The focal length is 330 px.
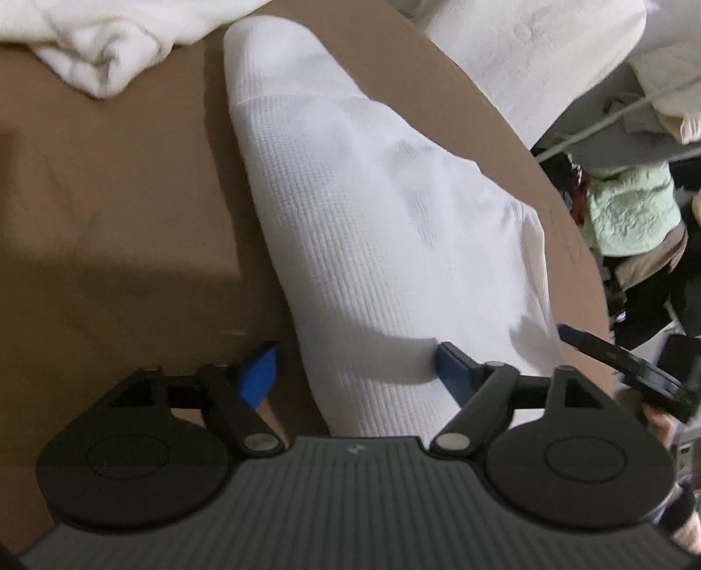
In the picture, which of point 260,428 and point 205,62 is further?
point 205,62

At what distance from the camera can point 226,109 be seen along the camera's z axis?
18.0 cm

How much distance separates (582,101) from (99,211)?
1174 millimetres

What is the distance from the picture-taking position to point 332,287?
0.144m

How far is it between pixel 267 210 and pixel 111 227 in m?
0.079

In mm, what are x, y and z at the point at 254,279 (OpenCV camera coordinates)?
(-50, 0, 163)

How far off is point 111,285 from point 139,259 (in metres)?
0.019

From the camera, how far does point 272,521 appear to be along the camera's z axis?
0.142 feet

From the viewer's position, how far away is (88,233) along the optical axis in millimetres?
117

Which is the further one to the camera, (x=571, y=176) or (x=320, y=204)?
(x=571, y=176)

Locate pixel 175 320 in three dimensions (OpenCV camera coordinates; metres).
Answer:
(-0.080, 0.018, 0.133)

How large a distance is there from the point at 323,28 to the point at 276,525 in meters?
0.393

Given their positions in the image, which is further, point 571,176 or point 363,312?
point 571,176

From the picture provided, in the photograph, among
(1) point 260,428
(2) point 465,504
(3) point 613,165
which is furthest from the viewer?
(3) point 613,165

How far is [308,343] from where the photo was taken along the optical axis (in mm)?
142

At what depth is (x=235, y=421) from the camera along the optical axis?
7.1 centimetres

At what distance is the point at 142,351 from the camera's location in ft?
0.397

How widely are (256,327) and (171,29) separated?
19.4 cm

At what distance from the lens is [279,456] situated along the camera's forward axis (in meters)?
0.061

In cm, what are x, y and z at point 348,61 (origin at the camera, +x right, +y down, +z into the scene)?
(-0.3, -22.2, 28.2)

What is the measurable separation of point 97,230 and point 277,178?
94 millimetres

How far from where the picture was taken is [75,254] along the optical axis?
11.1cm

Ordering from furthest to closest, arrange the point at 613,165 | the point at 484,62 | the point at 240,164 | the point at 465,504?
the point at 613,165 > the point at 484,62 > the point at 240,164 > the point at 465,504
